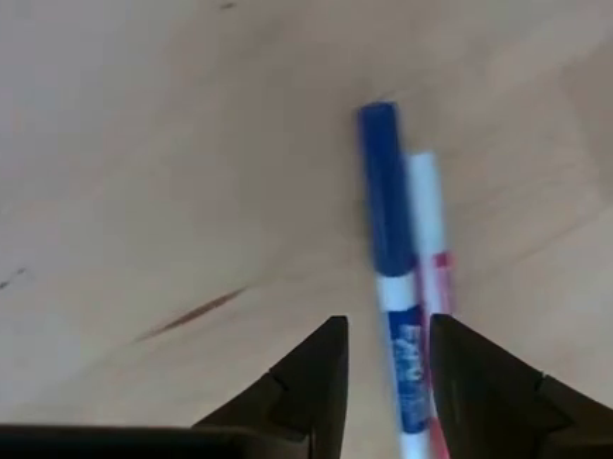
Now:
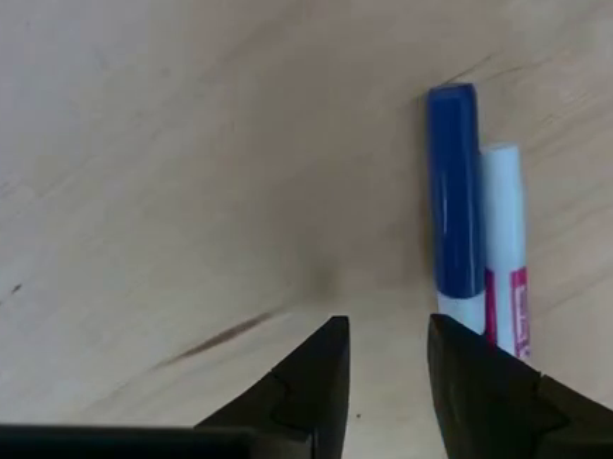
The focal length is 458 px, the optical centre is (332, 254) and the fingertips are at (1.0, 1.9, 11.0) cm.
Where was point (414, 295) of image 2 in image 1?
[353, 274]
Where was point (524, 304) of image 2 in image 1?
[449, 282]
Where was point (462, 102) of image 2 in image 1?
[389, 119]
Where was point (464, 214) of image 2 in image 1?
[394, 209]
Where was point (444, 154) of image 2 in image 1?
[373, 157]
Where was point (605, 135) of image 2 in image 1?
[505, 140]
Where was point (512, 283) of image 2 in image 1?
[436, 264]
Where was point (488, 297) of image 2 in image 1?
[417, 276]
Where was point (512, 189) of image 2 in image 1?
[431, 189]
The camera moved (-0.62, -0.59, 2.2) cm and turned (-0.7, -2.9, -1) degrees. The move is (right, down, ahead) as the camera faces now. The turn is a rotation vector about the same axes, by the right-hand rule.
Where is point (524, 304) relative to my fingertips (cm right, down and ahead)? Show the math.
In image 1: (449, 282)
Lens distortion: small
Corrected for the turn = (449, 282) rotated by (0.7, 2.9, 1) degrees = (473, 279)
Parallax in x = 473 - 524 = -51 px
Pixels from centre = 473 - 332 = 141 px
Depth = (focal length * move right - pixels from centre * move ahead) / parallax = (458 * (-0.62) - 141 * 2.2) / (-51) = (-283.96 - 310.2) / (-51) = -594.16 / (-51) = 11.7 cm
Right of the camera = (x - centre x) * depth / focal length = (524 - 332) * 11.7 / 458 = 4.9 cm
Down from the camera = (y - centre y) * depth / focal length = (304 - 254) * 11.7 / 458 = 1.3 cm
Offset = (right, down, depth) - fingertips = (4.9, 1.3, 11.7) - (1.0, 1.9, 11.0) = (3.9, -0.6, 0.7) cm
Between the fingers? maybe
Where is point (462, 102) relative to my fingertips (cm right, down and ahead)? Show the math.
In image 1: (389, 119)
Lens distortion: small
Corrected for the turn = (389, 119) rotated by (0.7, 2.9, 1) degrees = (415, 113)
Parallax in x = 415 - 462 = -47 px
Pixels from centre = 415 - 332 = 83 px
Depth = (focal length * move right - pixels from centre * move ahead) / parallax = (458 * (-0.62) - 83 * 2.2) / (-47) = (-283.96 - 182.6) / (-47) = -466.56 / (-47) = 9.9 cm
Right of the camera = (x - centre x) * depth / focal length = (462 - 332) * 9.9 / 458 = 2.8 cm
Down from the camera = (y - centre y) * depth / focal length = (102 - 254) * 9.9 / 458 = -3.3 cm
Offset = (right, down, depth) - fingertips = (2.8, -3.3, 9.9) - (1.0, 1.9, 11.0) = (1.8, -5.2, -1.1) cm
Between the fingers? no
